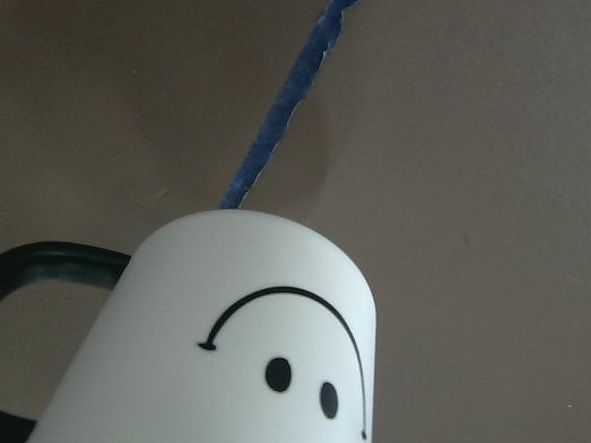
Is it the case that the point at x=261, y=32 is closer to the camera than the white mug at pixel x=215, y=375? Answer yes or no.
No.
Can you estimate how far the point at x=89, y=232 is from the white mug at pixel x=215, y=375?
6.4 inches.
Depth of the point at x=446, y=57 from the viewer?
7.6 inches.
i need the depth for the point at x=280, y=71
7.8 inches.
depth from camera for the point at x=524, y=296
10.1 inches.
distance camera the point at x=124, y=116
8.2 inches.
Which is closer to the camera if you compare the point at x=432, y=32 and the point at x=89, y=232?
The point at x=432, y=32.
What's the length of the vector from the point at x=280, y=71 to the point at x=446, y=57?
2.5 inches.
